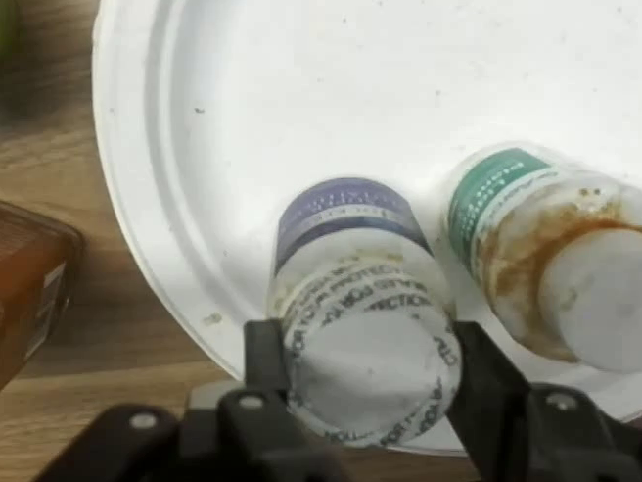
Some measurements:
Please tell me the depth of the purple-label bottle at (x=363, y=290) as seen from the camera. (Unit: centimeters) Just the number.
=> 16
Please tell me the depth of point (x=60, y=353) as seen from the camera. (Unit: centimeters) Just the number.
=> 25
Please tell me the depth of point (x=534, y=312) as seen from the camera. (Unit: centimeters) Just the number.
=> 16
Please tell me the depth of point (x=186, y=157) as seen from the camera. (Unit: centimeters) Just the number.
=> 23
